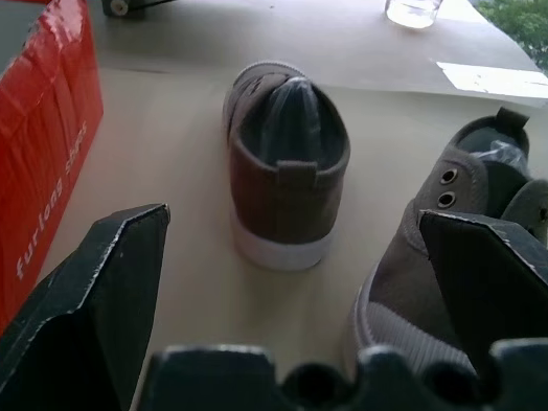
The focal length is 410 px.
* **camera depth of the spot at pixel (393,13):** 50 cm
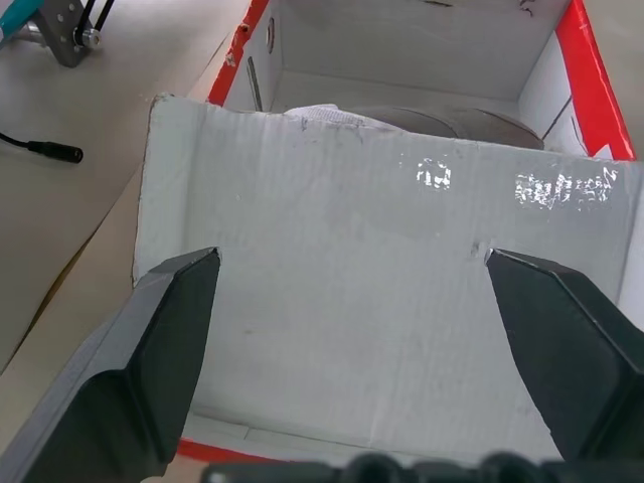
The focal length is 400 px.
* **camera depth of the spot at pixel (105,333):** 6 cm
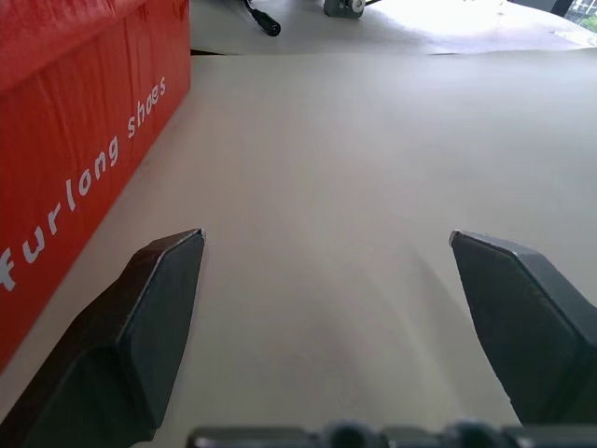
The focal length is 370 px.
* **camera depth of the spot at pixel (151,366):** 7 cm
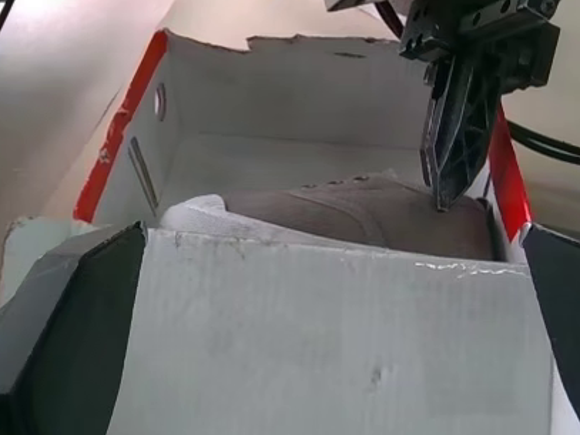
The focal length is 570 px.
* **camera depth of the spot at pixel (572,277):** 8 cm
